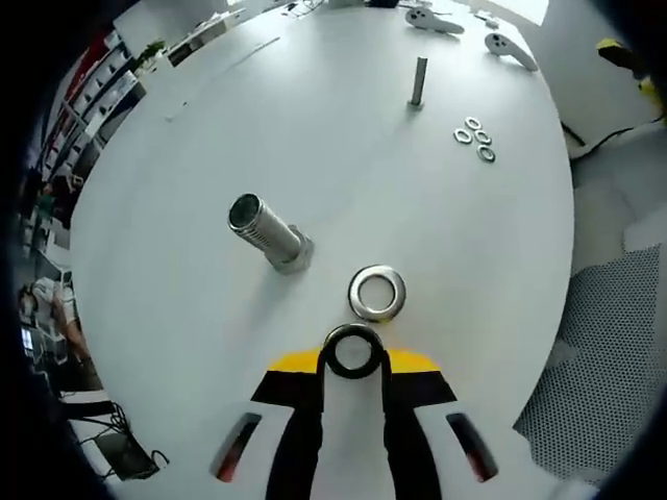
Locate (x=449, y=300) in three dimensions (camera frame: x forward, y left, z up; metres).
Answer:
(0.133, -0.065, -0.031)

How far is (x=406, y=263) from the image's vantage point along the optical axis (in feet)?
0.467

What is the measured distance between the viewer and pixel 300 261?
14.2cm

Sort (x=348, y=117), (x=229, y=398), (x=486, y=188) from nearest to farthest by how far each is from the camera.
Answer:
(x=229, y=398) < (x=486, y=188) < (x=348, y=117)

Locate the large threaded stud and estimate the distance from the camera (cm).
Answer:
[265, 231], 9.8 cm

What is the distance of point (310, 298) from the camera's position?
0.141m

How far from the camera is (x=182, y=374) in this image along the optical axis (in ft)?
0.424

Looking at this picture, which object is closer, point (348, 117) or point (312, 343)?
point (312, 343)

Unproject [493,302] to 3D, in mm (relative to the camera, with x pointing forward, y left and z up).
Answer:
(130, -100, -34)

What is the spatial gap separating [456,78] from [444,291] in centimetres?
28.0

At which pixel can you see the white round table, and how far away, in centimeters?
(344, 188), 16.0 centimeters

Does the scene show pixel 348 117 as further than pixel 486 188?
Yes

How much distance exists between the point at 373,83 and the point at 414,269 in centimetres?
21.4

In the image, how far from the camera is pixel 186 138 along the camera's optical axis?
20.6cm

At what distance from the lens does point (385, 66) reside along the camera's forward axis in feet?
0.691

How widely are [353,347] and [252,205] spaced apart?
101 millimetres

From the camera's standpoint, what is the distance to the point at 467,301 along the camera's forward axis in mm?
132

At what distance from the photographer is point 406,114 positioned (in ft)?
0.589

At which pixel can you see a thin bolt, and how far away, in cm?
[417, 82], 15.0 cm

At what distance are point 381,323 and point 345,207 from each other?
83 millimetres
